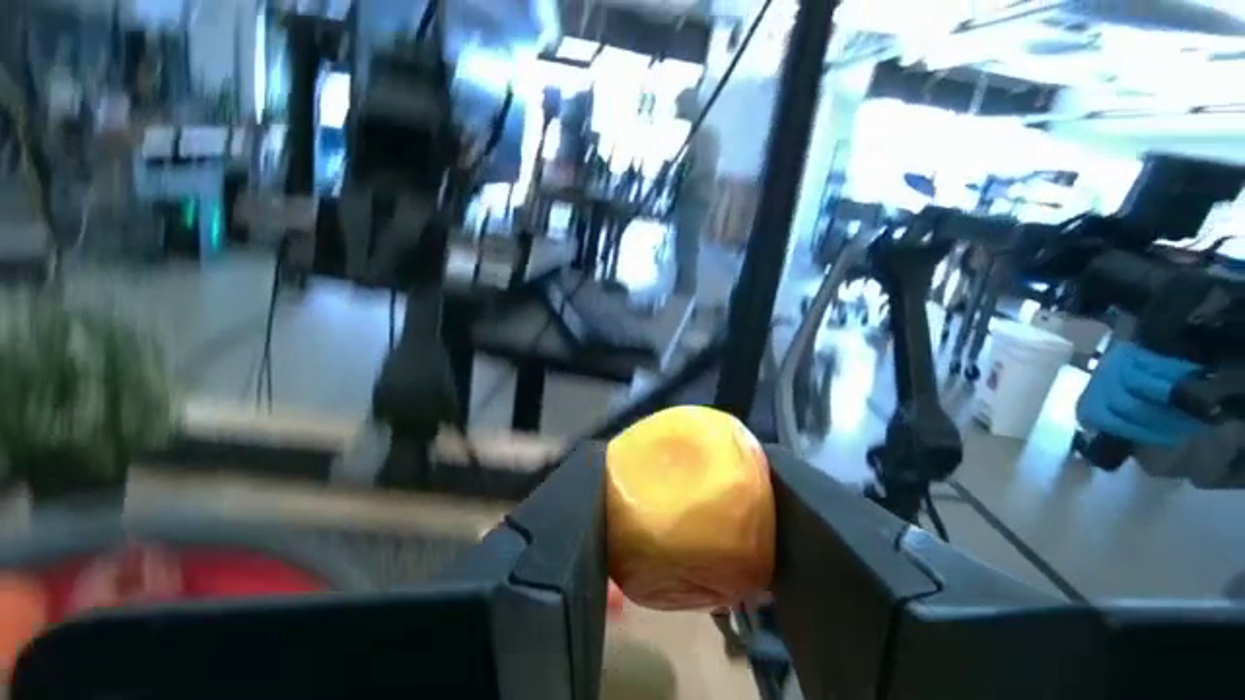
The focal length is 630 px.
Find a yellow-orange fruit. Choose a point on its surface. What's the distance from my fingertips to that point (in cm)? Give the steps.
Where the fingertips would meet: at (686, 466), depth ~ 11.0 cm
Yellow-orange fruit: at (685, 502), depth ~ 9.0 cm
Ahead = object depth - fingertip depth = 9.0 - 11.0 = -2.0 cm
Right of the fingertips ~ -0.2 cm
Down from the fingertips ~ 0.2 cm
Distance = sqrt(ahead**2 + right**2 + down**2) = sqrt((-2.0)**2 + (-0.2)**2 + 0.2**2) = 2.0 cm
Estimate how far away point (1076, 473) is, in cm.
371.5
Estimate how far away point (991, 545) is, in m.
2.749
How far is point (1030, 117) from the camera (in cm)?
402.4
